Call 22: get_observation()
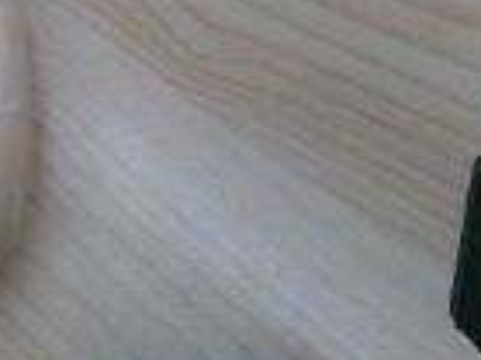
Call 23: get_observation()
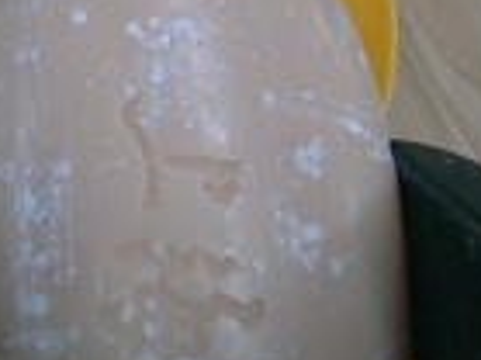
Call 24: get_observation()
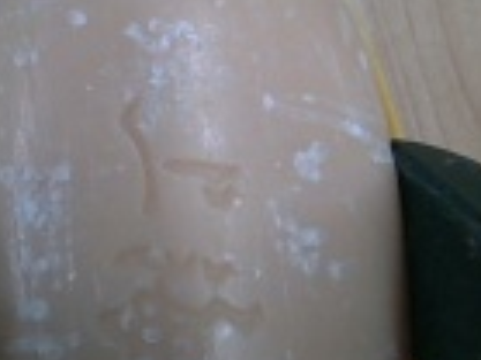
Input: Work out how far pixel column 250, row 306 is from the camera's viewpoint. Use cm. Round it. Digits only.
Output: 7
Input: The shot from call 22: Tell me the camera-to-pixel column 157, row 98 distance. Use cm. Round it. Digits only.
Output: 16
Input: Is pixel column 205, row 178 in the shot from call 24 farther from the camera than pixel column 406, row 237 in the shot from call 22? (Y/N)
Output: N.
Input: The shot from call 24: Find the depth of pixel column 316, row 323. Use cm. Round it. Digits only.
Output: 7
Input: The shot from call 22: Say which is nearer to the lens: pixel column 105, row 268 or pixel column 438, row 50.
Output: pixel column 105, row 268
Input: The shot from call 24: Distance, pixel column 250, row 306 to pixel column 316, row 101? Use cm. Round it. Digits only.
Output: 2
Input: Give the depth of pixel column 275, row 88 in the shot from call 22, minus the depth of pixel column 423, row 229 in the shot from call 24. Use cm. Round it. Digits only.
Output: 8
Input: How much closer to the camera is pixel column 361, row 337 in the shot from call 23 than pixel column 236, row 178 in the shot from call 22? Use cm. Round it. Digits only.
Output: 8
